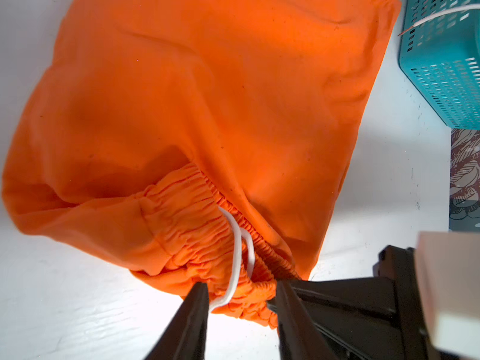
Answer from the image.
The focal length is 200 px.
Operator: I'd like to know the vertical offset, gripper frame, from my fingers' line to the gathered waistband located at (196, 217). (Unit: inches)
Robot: 0.2 inches up
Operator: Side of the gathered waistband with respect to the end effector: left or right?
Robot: left
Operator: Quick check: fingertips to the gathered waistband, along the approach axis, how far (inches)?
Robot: 1.8 inches
